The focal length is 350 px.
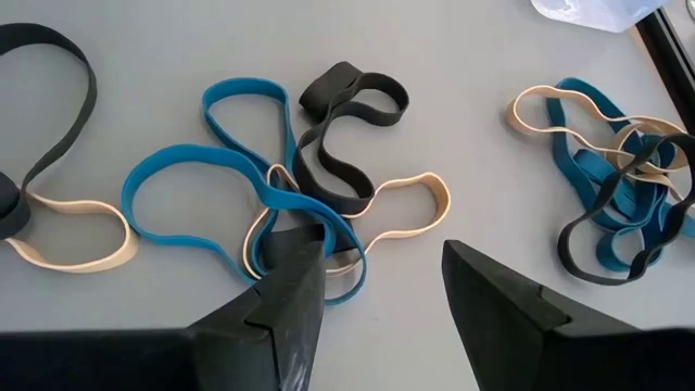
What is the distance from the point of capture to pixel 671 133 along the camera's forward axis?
293 mm

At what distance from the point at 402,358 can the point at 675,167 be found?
28.0cm

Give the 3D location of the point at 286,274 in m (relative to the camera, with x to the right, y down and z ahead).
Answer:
(-0.015, 0.018, 0.082)

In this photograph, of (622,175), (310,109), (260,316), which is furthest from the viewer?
(622,175)

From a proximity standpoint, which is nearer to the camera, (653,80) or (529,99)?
(529,99)

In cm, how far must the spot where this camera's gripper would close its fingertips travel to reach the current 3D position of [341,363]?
11.9

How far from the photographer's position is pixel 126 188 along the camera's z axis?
19.9 centimetres

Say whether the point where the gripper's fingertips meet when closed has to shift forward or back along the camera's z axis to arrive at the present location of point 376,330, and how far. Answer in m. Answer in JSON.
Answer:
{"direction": "forward", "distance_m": 0.101}

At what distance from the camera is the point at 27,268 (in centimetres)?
18.0

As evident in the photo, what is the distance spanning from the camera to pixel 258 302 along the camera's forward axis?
0.07 m

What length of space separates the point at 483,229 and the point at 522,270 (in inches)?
1.55

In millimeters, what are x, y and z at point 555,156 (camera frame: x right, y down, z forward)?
(170, -33, 295)

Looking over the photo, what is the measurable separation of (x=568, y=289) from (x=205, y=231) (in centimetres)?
25.1

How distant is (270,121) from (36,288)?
0.523ft

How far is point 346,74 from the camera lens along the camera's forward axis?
261 millimetres

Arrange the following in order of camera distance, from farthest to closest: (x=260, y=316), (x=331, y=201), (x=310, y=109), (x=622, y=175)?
1. (x=622, y=175)
2. (x=310, y=109)
3. (x=331, y=201)
4. (x=260, y=316)

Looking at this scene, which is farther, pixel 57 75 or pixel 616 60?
pixel 616 60

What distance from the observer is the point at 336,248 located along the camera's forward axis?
210mm

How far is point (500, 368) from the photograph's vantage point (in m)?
0.07

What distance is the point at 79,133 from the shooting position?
8.36 inches

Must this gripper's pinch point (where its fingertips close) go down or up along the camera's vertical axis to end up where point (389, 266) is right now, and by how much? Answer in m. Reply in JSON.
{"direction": "down", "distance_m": 0.027}

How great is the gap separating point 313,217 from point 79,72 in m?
0.18

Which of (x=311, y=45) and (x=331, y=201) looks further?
(x=311, y=45)

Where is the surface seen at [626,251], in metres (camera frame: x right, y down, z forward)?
(0.215, 0.043, 0.275)

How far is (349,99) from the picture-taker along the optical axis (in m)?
0.26

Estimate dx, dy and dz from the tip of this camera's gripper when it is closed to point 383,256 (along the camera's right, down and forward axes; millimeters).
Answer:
(10, 21, 120)

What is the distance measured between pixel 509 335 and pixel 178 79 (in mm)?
253
